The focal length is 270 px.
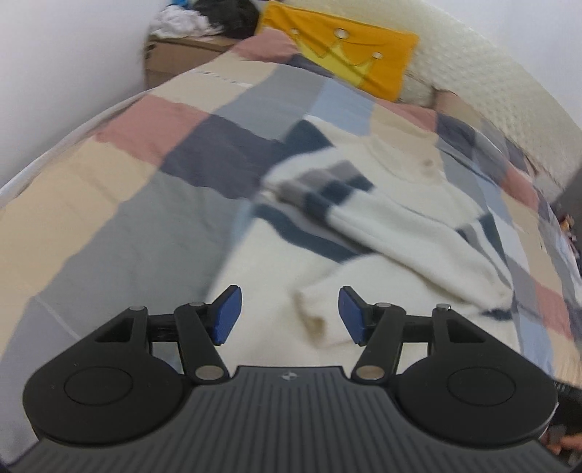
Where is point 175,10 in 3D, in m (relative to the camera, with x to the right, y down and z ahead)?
(-0.496, -0.931, 0.792)

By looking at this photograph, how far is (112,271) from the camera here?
246 mm

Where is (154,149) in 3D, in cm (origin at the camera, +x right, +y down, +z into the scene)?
(-21.9, -12.6, 38.2)

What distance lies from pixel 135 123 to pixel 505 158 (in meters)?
1.18

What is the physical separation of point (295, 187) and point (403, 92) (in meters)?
1.00

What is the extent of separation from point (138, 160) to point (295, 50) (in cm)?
71.9

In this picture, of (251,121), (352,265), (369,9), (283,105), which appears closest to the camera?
(352,265)

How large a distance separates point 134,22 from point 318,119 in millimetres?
958

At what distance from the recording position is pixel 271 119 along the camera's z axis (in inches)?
21.30

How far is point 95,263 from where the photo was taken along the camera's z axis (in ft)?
0.80

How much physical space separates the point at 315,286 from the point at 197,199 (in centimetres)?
19.4

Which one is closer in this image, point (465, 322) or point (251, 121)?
point (465, 322)

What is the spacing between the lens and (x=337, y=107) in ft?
2.29

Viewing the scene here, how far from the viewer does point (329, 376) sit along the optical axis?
0.06 m

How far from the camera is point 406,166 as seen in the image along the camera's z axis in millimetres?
547

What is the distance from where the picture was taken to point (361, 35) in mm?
850

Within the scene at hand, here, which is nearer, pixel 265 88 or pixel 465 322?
pixel 465 322

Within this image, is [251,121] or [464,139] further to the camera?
[464,139]

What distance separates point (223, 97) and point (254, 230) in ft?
1.36

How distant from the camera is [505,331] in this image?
1.084 ft

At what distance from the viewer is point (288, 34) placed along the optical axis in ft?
2.88

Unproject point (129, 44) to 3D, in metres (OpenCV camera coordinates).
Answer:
(-0.696, -0.789, 0.809)

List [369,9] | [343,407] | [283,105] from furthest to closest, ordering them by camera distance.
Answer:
1. [369,9]
2. [283,105]
3. [343,407]
